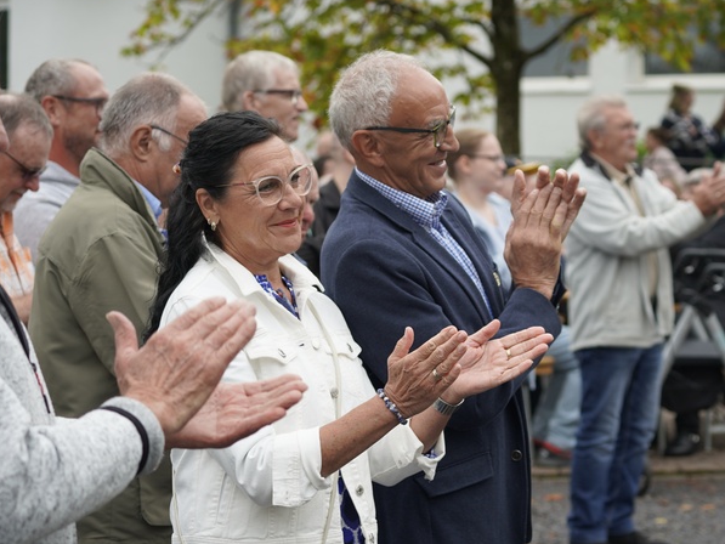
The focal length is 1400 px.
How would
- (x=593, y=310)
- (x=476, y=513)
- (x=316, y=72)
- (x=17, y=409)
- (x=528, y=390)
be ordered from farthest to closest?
(x=316, y=72), (x=528, y=390), (x=593, y=310), (x=476, y=513), (x=17, y=409)

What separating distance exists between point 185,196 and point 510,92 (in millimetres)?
10771

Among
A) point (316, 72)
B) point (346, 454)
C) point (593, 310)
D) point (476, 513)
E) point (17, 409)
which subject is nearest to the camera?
point (17, 409)

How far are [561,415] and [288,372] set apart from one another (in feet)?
22.2

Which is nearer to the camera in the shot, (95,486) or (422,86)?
(95,486)

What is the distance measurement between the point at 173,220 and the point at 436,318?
66 cm

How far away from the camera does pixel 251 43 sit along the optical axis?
13109 mm

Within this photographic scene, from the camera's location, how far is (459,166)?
311 inches

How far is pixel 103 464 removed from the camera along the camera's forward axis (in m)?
2.00

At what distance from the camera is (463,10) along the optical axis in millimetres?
13792

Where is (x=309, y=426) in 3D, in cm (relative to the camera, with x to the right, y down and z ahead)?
(-11, 33, 295)

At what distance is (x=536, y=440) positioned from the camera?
956 centimetres

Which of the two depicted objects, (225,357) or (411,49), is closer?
(225,357)

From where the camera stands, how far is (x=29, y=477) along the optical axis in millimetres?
1933

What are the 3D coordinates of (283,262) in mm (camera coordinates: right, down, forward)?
(-181, -21, 3246)

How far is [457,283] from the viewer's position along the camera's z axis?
138 inches

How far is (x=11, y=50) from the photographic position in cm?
2303

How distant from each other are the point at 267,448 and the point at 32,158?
1869mm

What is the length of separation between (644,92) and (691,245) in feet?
43.6

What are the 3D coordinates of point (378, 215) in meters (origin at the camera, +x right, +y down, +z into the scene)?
(0.04, -0.14, 3.53)

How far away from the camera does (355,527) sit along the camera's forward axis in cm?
306

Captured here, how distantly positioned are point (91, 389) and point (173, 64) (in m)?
20.8

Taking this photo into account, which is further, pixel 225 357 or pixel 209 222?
pixel 209 222
